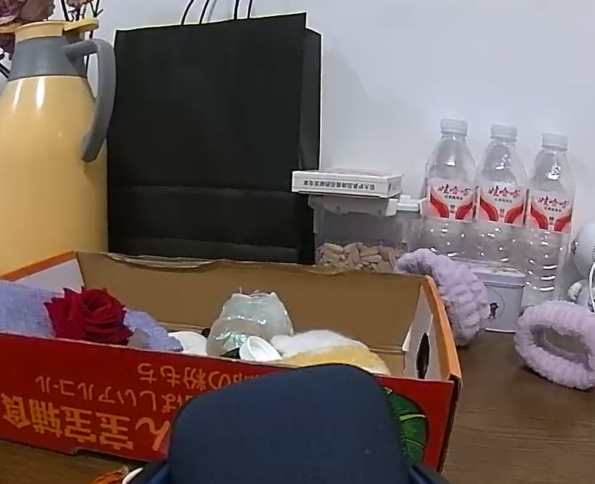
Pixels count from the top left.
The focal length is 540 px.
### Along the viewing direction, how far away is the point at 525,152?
Along the camera's viewing axis, the point at 525,152 is 64.7 cm out.

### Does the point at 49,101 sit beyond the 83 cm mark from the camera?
No

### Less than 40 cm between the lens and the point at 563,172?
No

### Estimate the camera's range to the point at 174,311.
From the lens, the point at 174,311 is about 48.7 cm away.

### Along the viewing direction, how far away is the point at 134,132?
The camera is separated from the point at 134,132 by 64.6 cm.

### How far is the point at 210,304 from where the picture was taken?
The range from the camera to the point at 210,304 is 47.9 cm.

